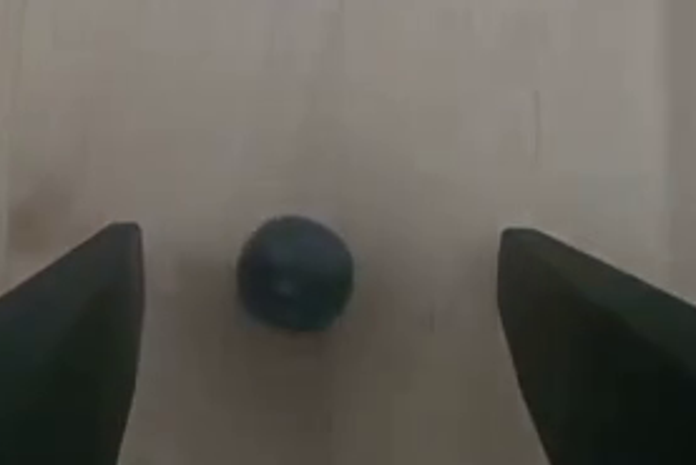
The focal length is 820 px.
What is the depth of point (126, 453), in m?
0.119
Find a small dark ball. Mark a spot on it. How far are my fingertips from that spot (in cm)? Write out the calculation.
Where the fingertips would meet: at (333, 274), depth ≈ 10.9 cm
Small dark ball: at (297, 267), depth ≈ 11.6 cm
Forward = object depth - fingertip depth = 11.6 - 10.9 = 0.7 cm
Right of the fingertips ≈ -0.4 cm
Down from the fingertips ≈ 0.0 cm
Total distance = √(forward² + right² + down²) = √(0.7² + (-0.4)² + 0.0²) = 0.8 cm
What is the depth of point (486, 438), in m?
0.116
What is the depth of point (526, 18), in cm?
12.4
